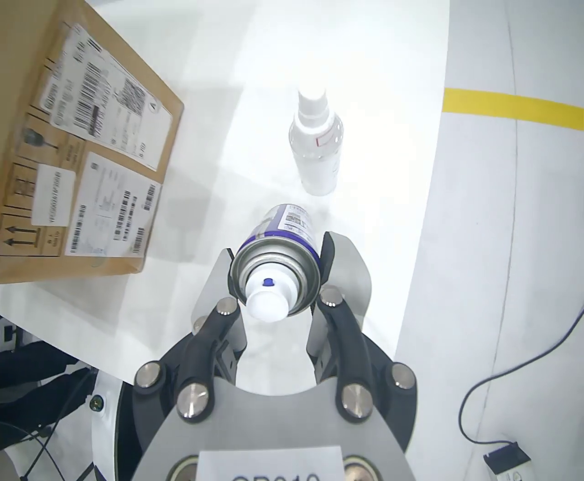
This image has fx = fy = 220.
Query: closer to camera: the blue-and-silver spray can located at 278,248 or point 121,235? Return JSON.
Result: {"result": "blue-and-silver spray can located at 278,248"}
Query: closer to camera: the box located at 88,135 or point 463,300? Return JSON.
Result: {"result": "box located at 88,135"}
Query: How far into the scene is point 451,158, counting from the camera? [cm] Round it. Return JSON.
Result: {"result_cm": 79}
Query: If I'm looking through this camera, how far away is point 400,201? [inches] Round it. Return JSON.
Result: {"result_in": 9}
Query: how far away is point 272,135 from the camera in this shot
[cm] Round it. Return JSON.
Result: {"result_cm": 26}
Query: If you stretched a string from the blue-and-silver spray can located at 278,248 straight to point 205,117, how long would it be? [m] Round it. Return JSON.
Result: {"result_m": 0.27}
